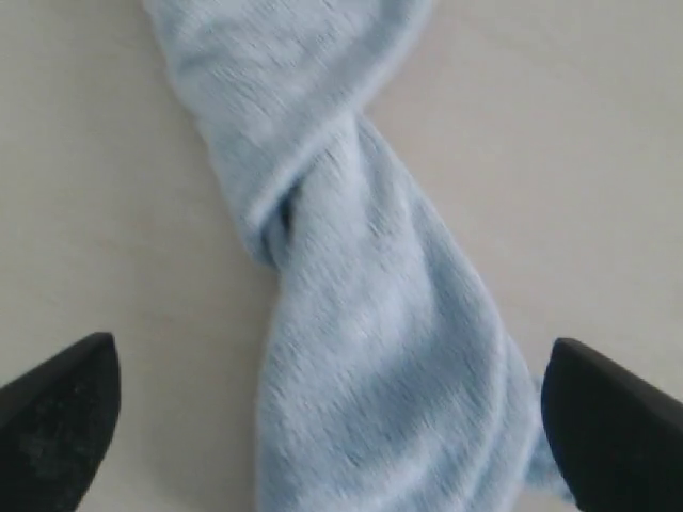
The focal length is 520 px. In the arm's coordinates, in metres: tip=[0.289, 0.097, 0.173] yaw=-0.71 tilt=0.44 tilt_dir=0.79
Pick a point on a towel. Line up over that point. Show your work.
Towel: at (399, 405)
Where the gripper would land: (324, 322)
Error right in the image ~ 0.037 m
Error up in the image ~ -0.039 m
Image right, in the arm's axes = (cos(yaw), sin(yaw)) = (cos(-0.71), sin(-0.71)) = (0.758, -0.652)
Image up, in the arm's axes = (-sin(yaw), cos(yaw)) = (0.652, 0.758)
Move = error right * image right + error up * image up = 0.037 * (0.758, -0.652) + (-0.039) * (0.652, 0.758) = (0.003, -0.054) m
Target = tip + move = (0.289, 0.097) + (0.003, -0.054) = (0.292, 0.043) m
Length of the move = sqrt(0.003**2 + (-0.054)**2) = 0.054 m
Already lined up (within 0.02 m)? 0.054 >= 0.02, so no
